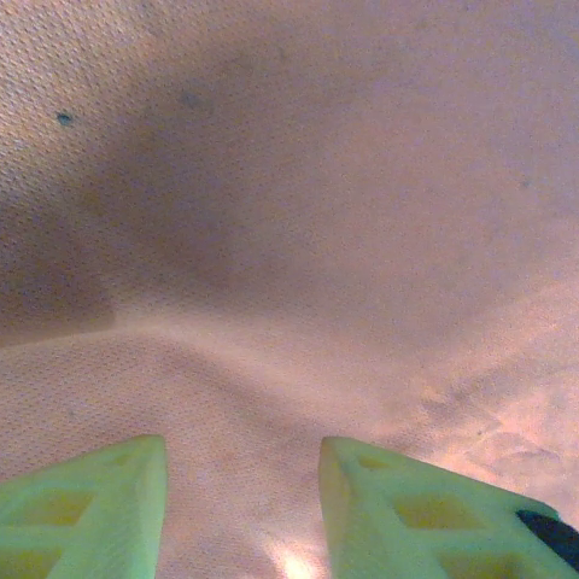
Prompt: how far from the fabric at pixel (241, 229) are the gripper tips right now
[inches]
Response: about 2.2 inches

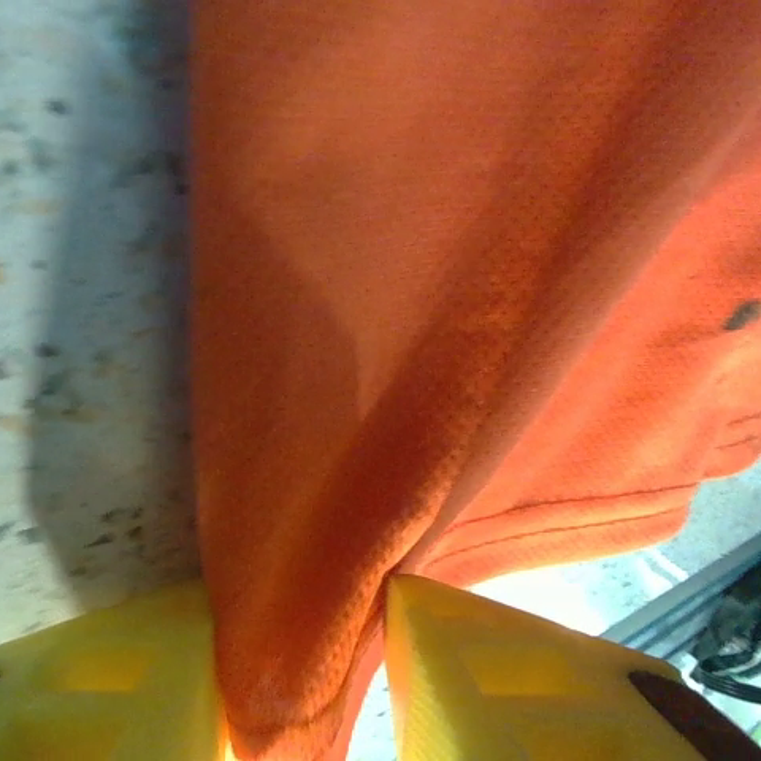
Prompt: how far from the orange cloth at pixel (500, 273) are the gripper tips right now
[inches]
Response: about 2.2 inches

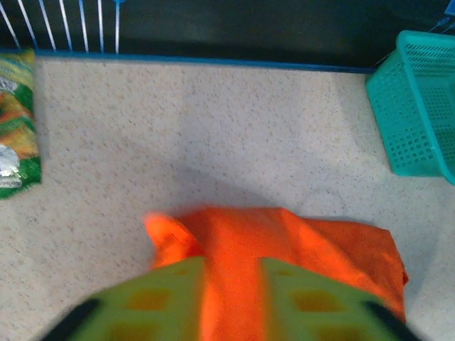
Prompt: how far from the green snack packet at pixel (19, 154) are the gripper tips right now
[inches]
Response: about 11.4 inches

